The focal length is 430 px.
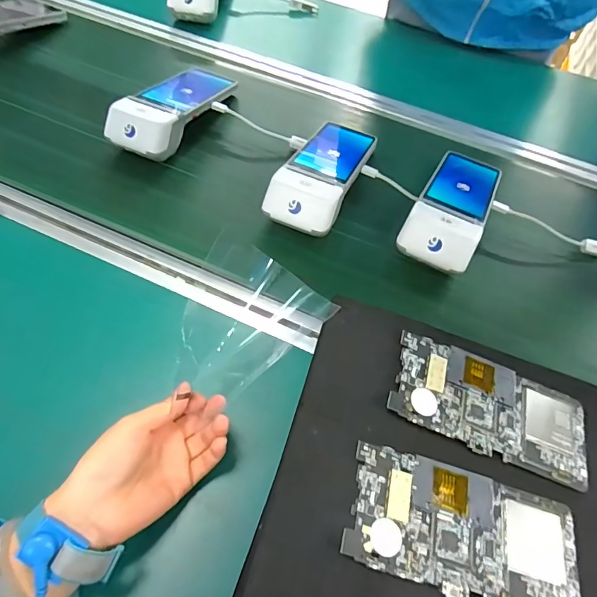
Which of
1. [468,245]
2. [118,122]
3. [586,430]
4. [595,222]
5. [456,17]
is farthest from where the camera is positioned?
[456,17]

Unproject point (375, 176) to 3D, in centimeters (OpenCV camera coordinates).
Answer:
(10.1, -16.0, 56.6)

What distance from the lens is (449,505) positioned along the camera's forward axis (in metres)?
0.28

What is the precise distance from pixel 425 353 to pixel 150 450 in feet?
0.74

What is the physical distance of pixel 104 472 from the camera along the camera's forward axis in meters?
0.29

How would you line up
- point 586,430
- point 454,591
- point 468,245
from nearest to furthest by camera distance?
point 454,591, point 586,430, point 468,245

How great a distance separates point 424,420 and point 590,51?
1.50 metres

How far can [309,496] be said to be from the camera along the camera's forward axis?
273 millimetres

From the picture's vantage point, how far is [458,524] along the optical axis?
27.9cm

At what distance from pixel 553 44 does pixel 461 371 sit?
0.92 meters

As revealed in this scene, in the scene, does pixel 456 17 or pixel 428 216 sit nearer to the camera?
pixel 428 216

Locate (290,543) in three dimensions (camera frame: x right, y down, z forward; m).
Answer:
(-0.005, 0.150, 0.263)

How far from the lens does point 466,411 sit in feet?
1.05

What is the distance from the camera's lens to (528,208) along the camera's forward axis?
2.737 feet

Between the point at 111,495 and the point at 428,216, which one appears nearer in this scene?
the point at 111,495

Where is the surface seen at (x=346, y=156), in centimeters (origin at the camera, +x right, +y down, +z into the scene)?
(6.2, -18.6, 56.1)

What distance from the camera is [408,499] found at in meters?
0.28

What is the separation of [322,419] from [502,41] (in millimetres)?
953

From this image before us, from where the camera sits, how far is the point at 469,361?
34.4 cm

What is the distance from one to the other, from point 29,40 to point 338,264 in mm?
646

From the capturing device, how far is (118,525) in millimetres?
289

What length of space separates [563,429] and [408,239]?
239 mm
